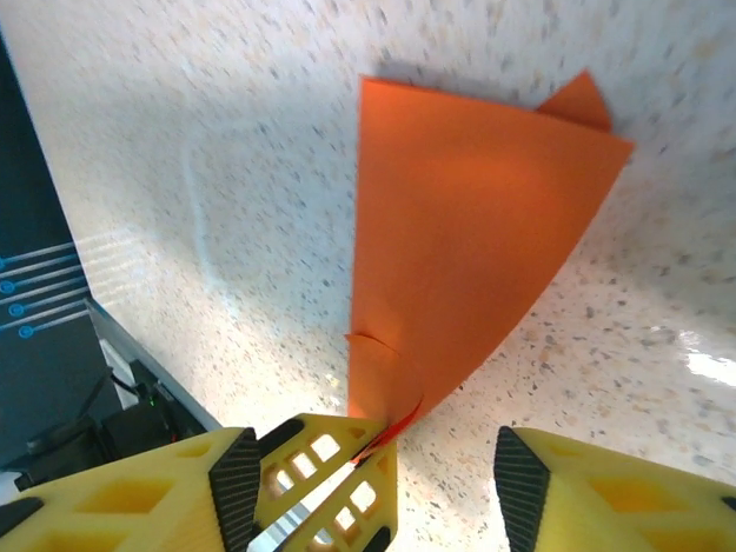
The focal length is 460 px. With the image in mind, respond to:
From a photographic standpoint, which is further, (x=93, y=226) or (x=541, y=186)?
(x=93, y=226)

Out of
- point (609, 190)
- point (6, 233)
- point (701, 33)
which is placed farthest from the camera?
point (6, 233)

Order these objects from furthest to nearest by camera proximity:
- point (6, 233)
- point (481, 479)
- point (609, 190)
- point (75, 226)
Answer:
point (6, 233) > point (75, 226) > point (481, 479) > point (609, 190)

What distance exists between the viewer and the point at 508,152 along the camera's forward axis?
4.81 inches

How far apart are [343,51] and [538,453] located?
13.7cm

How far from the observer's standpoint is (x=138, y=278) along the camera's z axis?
445 mm

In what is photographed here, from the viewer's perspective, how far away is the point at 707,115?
0.091 m

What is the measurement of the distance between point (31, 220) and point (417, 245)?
0.703 meters

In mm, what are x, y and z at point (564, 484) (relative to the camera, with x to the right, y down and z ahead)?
(28, 30, 66)

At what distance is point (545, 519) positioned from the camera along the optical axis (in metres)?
0.072

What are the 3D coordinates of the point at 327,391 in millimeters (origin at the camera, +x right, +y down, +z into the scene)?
(-21, 60, 242)

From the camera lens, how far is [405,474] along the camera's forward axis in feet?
0.705

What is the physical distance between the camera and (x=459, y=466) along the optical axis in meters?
0.184

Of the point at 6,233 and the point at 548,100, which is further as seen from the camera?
the point at 6,233

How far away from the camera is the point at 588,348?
4.96 inches

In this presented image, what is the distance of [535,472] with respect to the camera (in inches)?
2.98

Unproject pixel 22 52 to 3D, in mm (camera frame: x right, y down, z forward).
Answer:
(-364, -236, 485)

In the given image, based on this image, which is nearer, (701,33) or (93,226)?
(701,33)

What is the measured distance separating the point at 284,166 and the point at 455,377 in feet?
0.377

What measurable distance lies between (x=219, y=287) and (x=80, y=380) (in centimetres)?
60.7

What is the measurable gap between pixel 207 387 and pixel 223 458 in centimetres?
34.7

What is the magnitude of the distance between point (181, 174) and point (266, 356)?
125 mm

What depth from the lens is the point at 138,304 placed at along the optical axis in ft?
1.571
